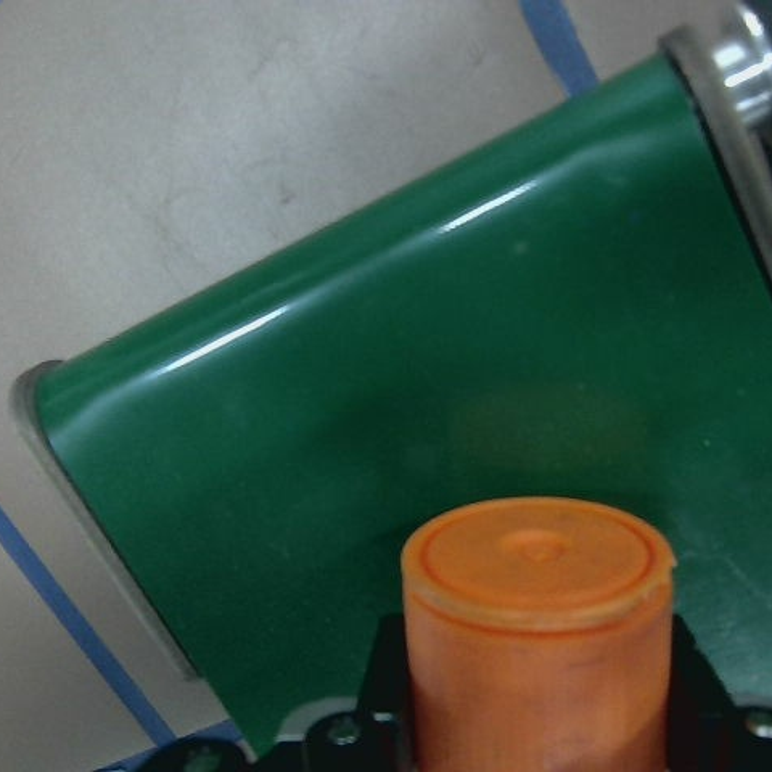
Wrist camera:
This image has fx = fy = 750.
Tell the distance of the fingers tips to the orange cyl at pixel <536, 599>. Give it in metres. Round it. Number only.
0.05

